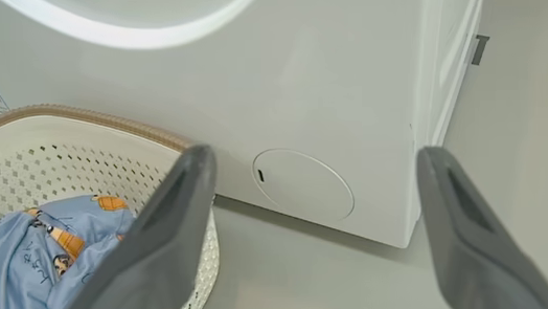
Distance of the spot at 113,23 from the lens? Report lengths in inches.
approximately 19.4 inches
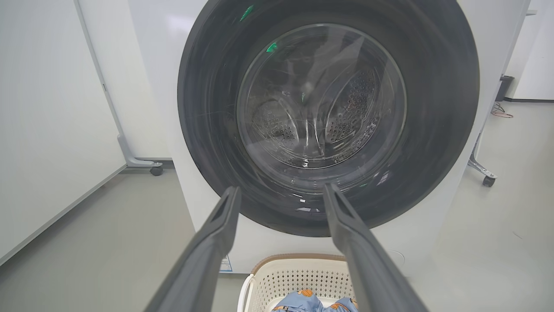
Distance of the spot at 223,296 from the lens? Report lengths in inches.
approximately 22.5 inches
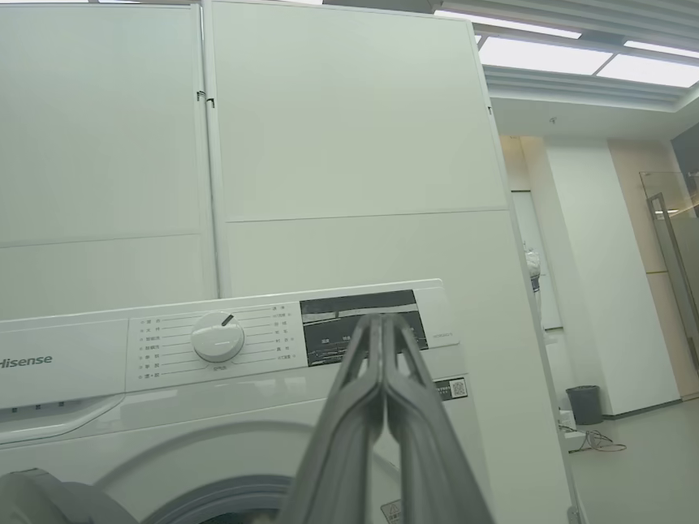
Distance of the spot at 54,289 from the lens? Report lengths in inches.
approximately 34.0 inches
